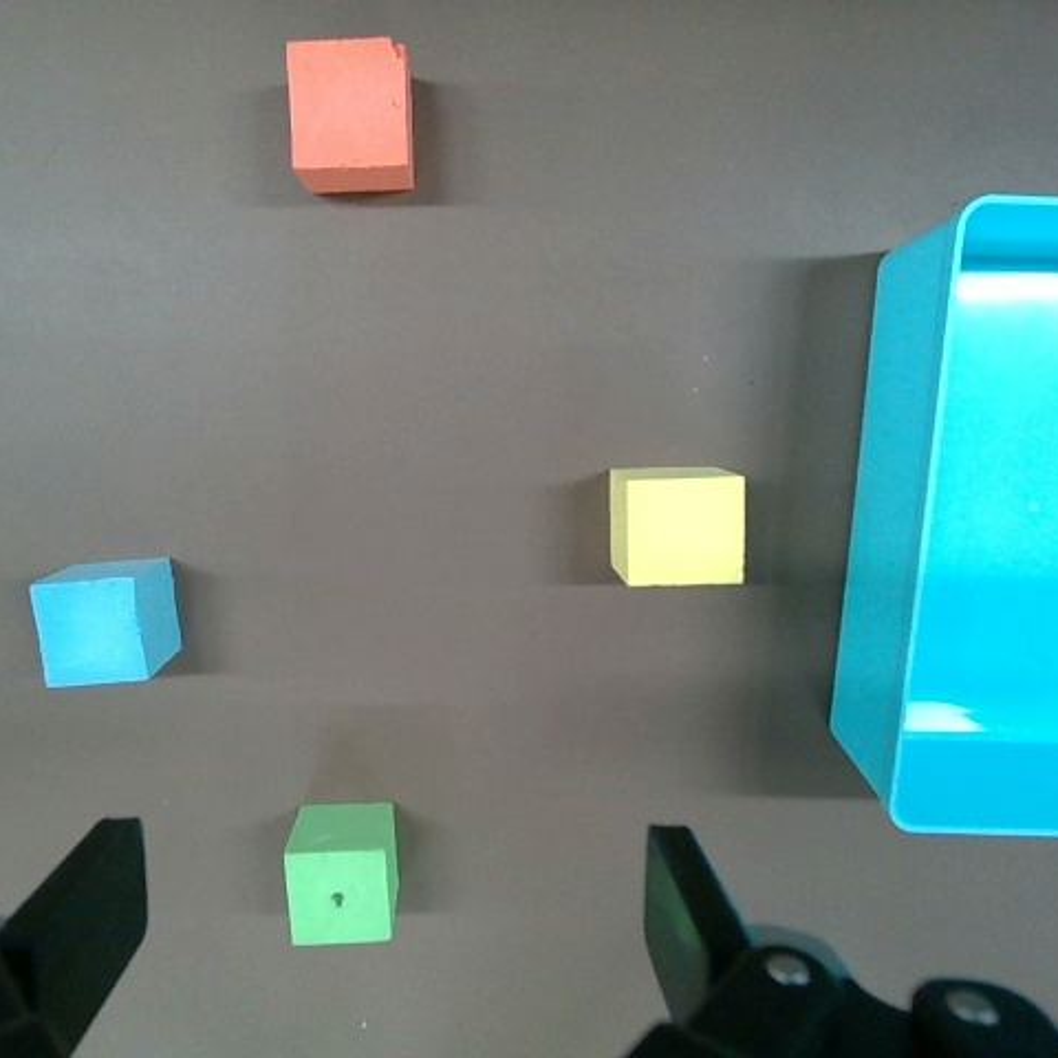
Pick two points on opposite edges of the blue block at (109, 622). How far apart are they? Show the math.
Real size ≈ 7.9 cm
Endpoints: (37, 631), (177, 614)
Size in the image = √((177 − 37)² + (631 − 614)²) = 141 px
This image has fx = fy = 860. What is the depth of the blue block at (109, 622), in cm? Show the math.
Distance from the camera = focal length × real size ÷ size in the image = 860 × 7.9 ÷ 141 = 48.2 cm
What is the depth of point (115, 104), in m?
0.487
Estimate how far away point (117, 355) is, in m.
0.511
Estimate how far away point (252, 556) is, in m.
0.531
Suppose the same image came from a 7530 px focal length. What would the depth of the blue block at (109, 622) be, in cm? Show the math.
Distance from the camera = focal length × real size ÷ size in the image = 7530 × 7.9 ÷ 141 = 421.9 cm
